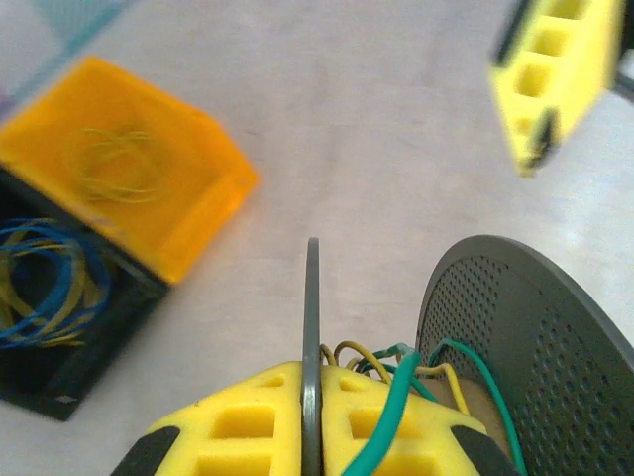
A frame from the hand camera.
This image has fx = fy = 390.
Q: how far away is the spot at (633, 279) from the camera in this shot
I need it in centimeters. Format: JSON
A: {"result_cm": 34.4}
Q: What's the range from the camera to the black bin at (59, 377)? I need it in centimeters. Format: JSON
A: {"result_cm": 26.9}
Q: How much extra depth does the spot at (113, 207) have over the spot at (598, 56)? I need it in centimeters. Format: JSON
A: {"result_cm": 23.2}
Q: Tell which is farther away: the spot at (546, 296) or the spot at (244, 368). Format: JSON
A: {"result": "spot at (244, 368)"}
